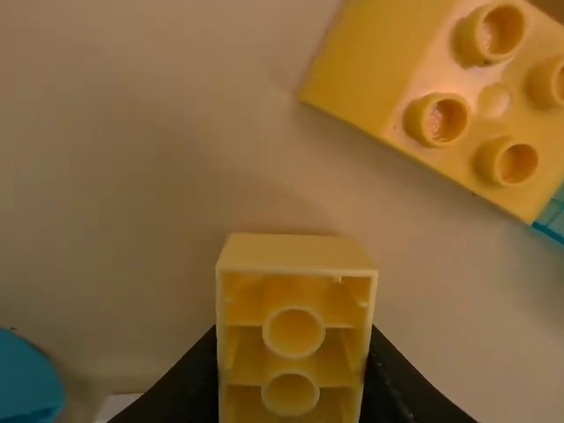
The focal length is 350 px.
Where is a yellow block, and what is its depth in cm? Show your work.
Pixel: (296, 255)
Edge pixels: (217, 327), (371, 327)
Span in pixels = 371 - 217 = 154 px
Physical span ≈ 3.3 cm
Distance from the camera = focal length * physical span / span in pixels = 350 * 3.3 / 154 = 7.5 cm
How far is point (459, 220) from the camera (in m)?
0.09
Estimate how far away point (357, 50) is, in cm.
6.4
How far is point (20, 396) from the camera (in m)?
0.09
